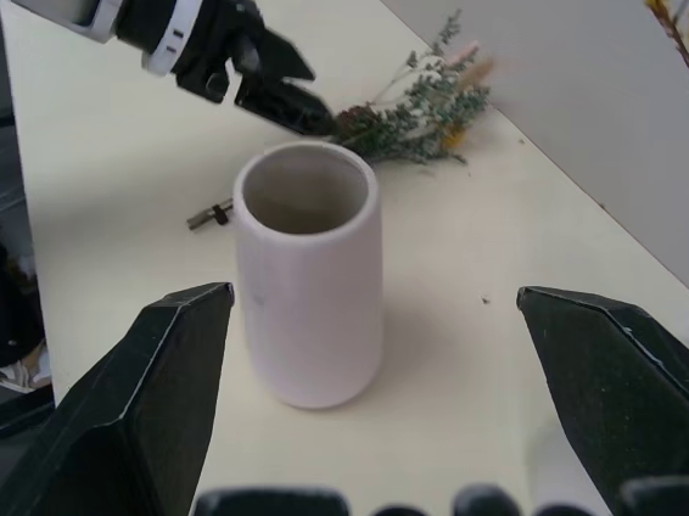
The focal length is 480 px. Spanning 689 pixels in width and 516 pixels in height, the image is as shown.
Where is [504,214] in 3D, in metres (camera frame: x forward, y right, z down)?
(0.385, 0.128, -0.035)

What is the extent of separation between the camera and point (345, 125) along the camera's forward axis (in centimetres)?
37.7

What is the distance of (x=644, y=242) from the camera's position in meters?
0.38

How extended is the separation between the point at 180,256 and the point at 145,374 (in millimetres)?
284

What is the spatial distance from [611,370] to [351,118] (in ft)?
1.11

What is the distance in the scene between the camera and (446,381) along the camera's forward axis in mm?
293

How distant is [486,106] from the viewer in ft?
1.51

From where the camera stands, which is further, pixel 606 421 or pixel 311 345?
pixel 311 345

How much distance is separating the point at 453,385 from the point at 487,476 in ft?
0.17

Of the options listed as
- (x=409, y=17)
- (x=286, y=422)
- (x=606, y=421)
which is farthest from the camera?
(x=409, y=17)

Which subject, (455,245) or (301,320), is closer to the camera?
(301,320)

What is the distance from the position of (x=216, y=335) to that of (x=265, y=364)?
0.16 meters

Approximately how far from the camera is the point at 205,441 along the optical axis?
0.09m

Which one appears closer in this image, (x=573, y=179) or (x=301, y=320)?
(x=301, y=320)

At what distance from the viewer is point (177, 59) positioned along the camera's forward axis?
271mm

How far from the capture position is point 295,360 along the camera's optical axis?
0.754 ft

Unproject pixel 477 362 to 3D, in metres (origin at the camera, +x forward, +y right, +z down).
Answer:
(0.303, 0.084, 0.065)

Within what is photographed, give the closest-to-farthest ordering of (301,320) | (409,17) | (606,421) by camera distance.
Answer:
(606,421) < (301,320) < (409,17)

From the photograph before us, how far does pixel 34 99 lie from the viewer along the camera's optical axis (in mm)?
422

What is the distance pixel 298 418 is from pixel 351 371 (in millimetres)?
54

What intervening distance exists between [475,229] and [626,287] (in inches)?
4.55

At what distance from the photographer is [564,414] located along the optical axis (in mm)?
89

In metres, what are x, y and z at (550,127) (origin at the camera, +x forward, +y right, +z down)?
(0.419, 0.180, -0.115)
